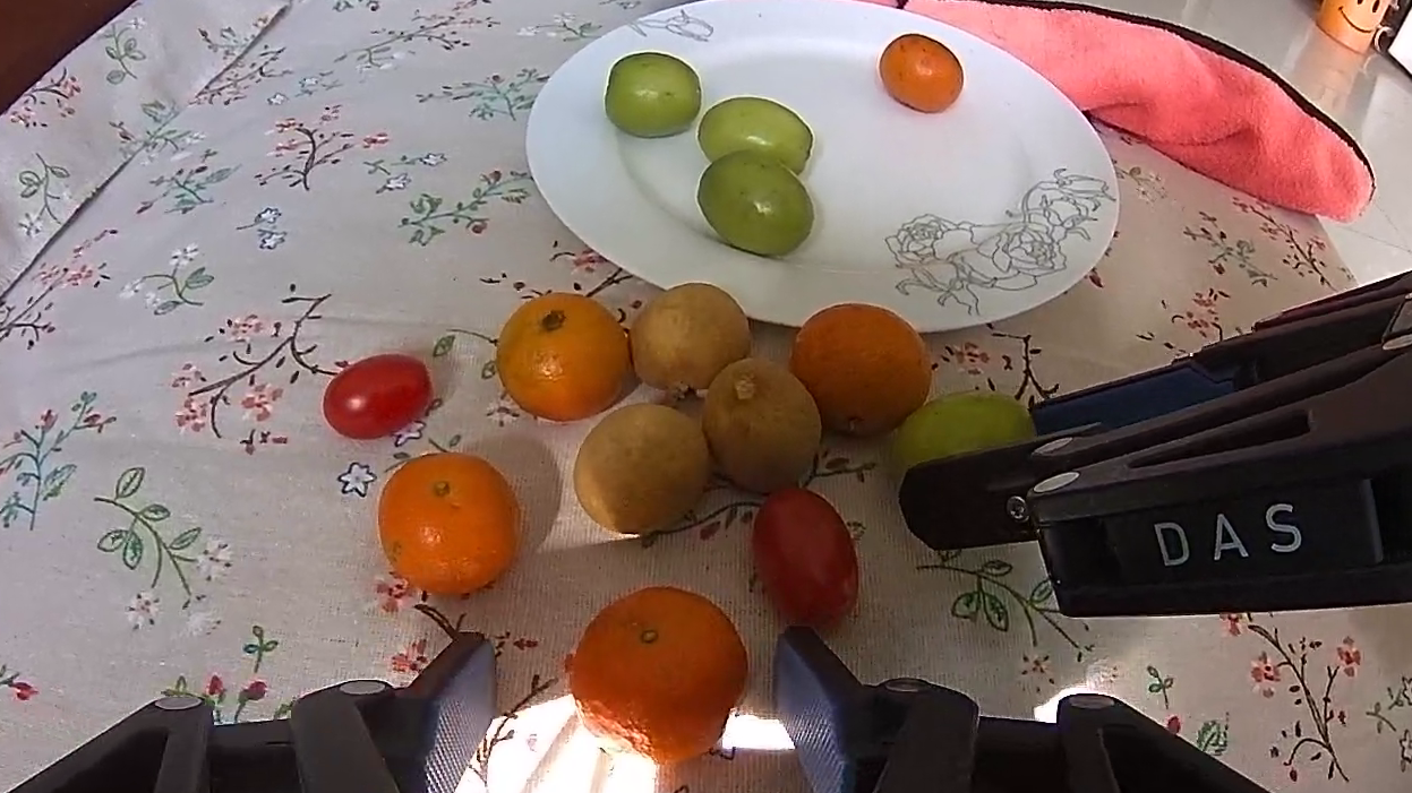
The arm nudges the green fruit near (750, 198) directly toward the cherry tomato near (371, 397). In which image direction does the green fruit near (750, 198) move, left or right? left
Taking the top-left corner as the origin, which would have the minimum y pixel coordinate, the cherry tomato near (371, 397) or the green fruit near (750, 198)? the green fruit
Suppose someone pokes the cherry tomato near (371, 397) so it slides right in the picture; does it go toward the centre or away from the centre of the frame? toward the centre
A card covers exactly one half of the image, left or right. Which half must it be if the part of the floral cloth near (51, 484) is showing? right
